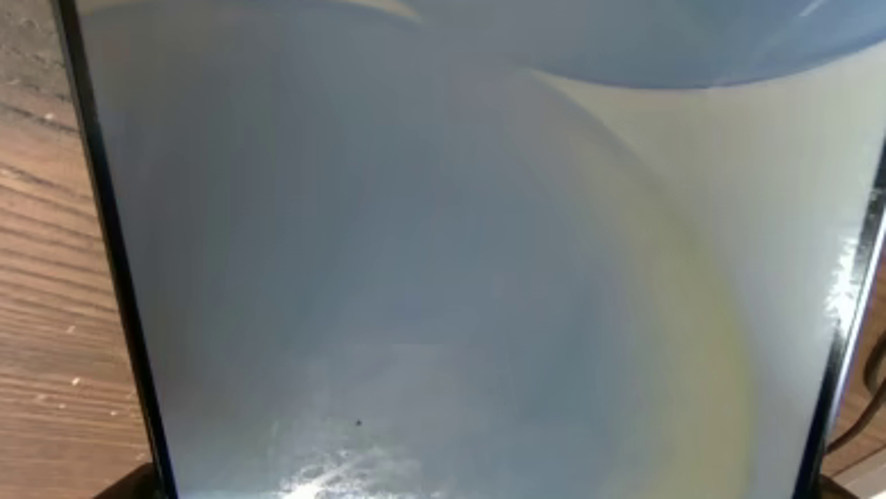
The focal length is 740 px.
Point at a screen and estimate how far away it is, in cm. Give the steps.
Pixel: (495, 244)
Edge pixels: (108, 243), (880, 243)
Apparent span = 880 − 108 = 772 px
Physical span ≈ 7.4 cm
Depth = focal length × physical span / apparent span = 740 × 7.4 / 772 = 7.1 cm
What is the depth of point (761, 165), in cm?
6.7
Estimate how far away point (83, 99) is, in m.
0.07
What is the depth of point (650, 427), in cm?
7.9
